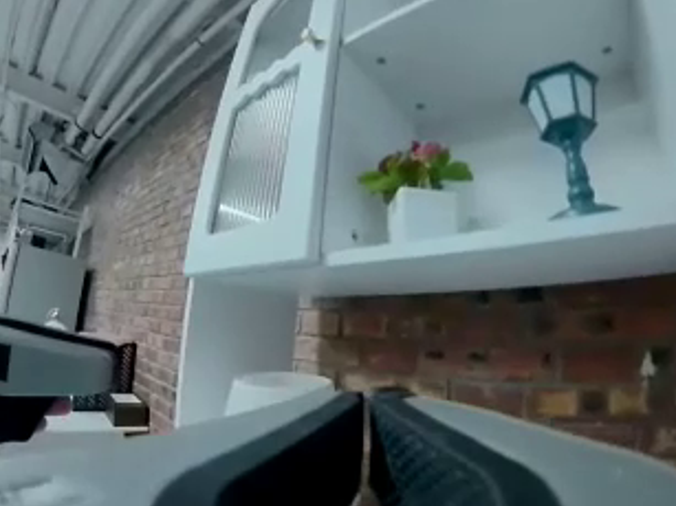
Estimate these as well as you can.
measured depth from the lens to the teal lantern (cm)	28
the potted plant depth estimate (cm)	38
